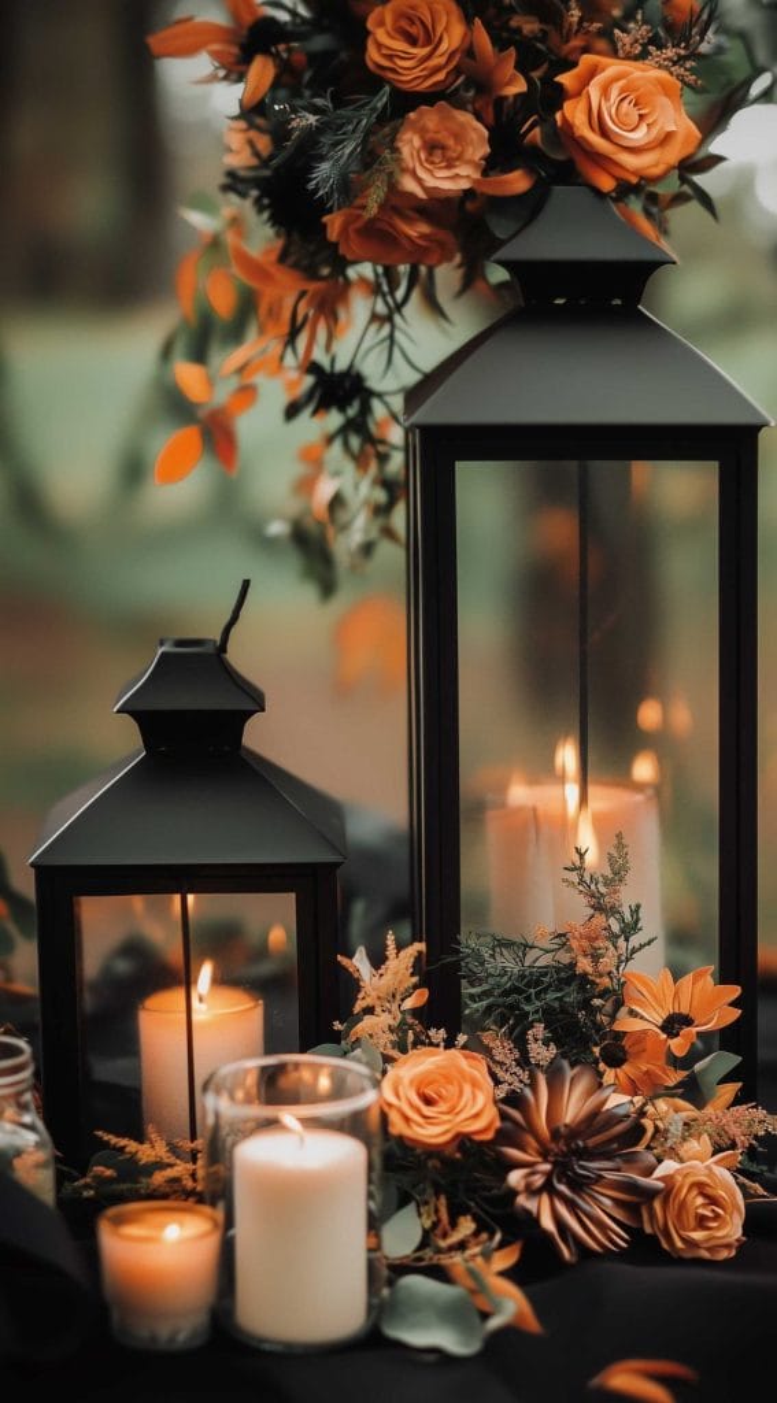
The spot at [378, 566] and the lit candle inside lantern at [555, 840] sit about 31 cm from each other.
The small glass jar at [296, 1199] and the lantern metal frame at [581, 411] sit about 41 cm from each other.
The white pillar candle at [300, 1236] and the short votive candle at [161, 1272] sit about 6 cm from each other.
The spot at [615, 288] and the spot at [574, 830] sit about 28 cm from each other.
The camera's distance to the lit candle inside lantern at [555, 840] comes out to 117 cm.
